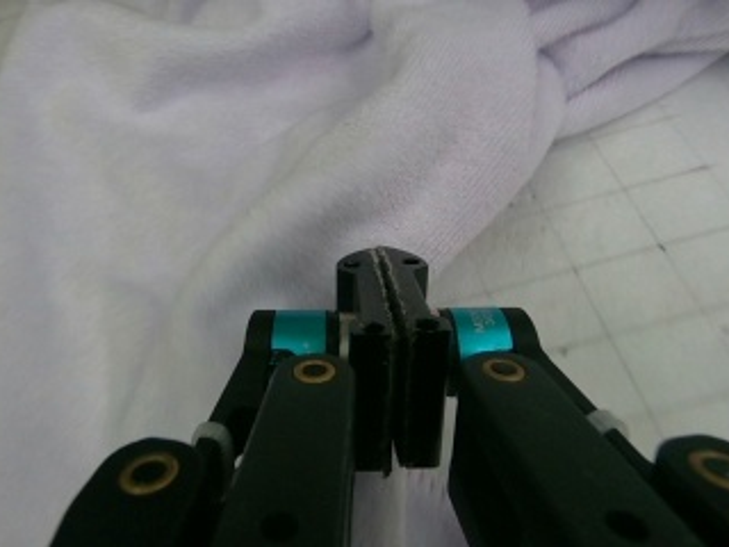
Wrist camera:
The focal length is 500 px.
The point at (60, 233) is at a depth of 162 millimeters.
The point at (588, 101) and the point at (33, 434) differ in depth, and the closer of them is the point at (33, 434).
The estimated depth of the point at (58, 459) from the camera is 126 millimeters.
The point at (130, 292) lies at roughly 148 millimeters from the camera.
